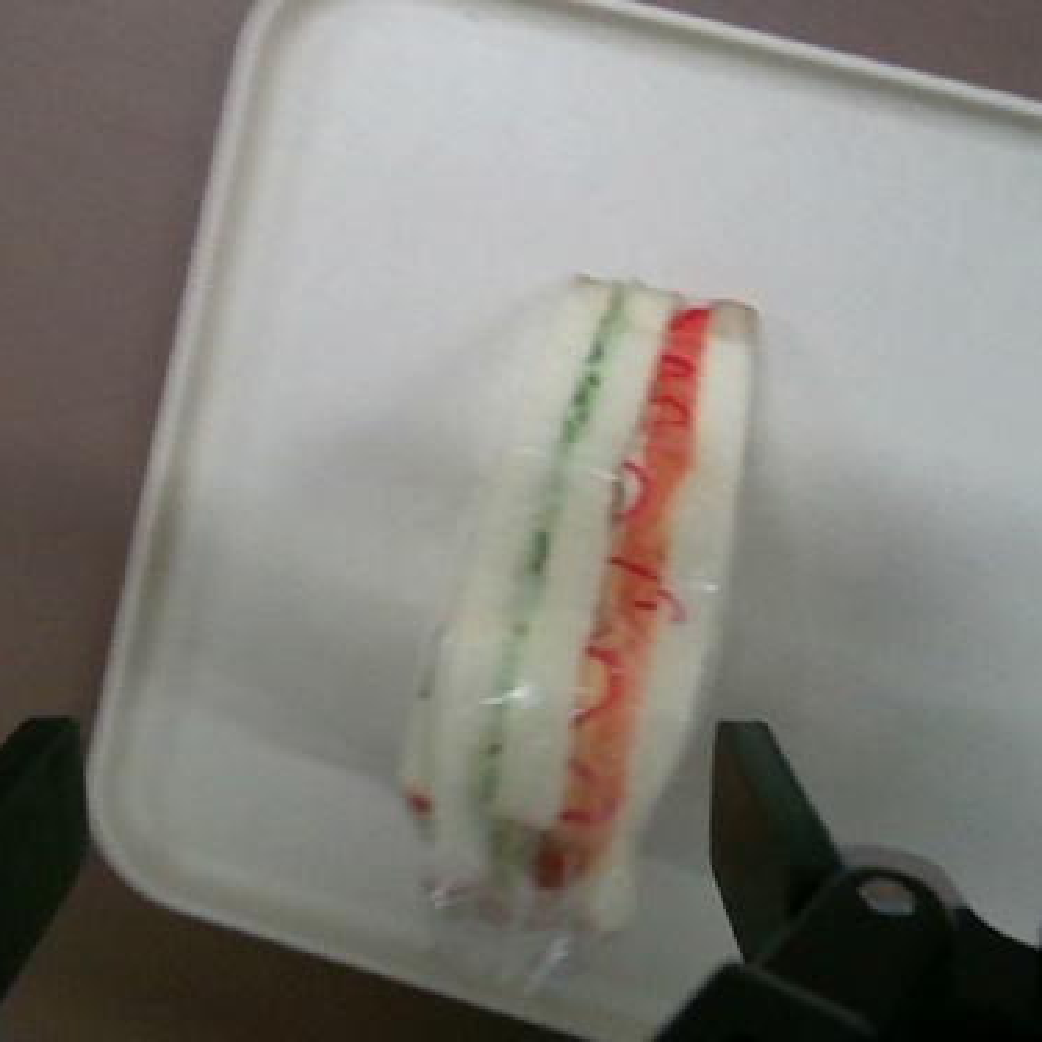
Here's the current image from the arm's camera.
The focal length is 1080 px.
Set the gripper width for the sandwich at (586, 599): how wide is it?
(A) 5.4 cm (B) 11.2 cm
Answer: A
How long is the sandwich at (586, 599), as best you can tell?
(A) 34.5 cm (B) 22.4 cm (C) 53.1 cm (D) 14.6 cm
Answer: D
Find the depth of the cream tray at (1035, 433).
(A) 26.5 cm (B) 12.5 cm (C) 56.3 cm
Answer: A
